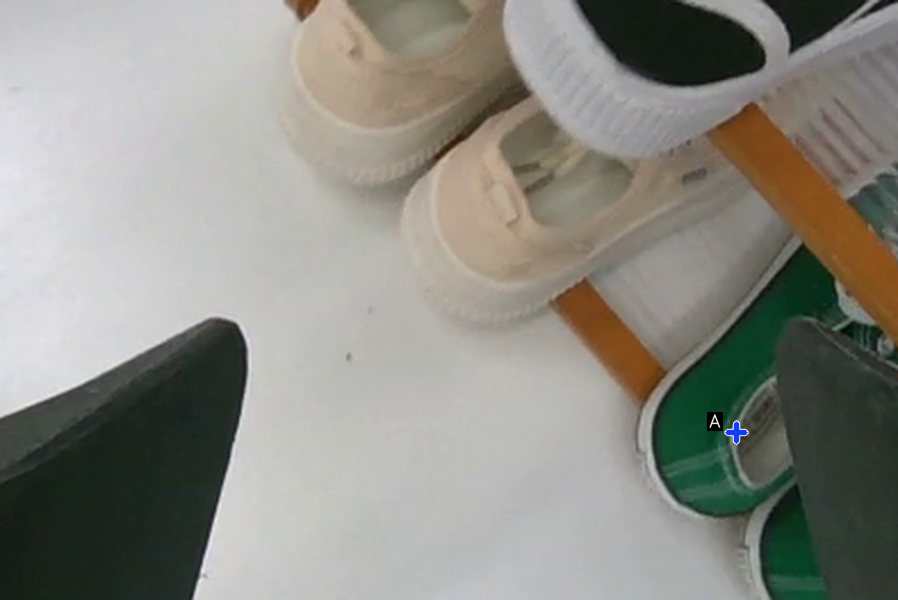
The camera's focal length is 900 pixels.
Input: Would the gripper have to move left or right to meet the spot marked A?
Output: Right, I think.
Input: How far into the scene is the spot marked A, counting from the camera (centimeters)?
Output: 35.1 centimetres or so.
